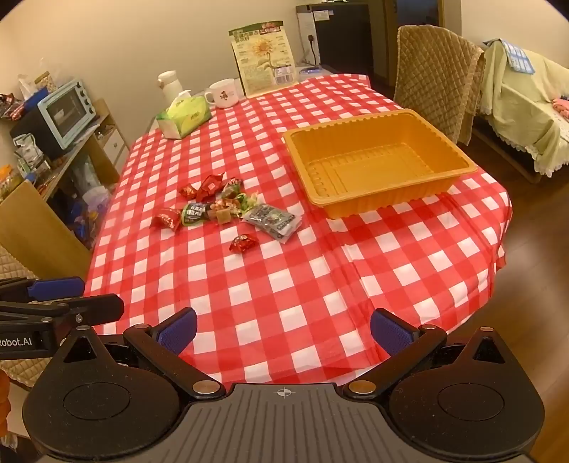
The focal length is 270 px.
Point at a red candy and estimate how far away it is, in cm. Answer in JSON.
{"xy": [245, 242], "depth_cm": 38.0}
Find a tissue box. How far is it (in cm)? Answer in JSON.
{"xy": [188, 113], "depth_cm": 66.8}
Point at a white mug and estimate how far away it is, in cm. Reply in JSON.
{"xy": [222, 94], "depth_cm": 73.4}
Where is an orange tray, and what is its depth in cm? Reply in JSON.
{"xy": [366, 163], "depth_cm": 46.4}
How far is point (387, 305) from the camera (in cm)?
29.0
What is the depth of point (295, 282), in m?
0.339
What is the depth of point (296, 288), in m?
0.334
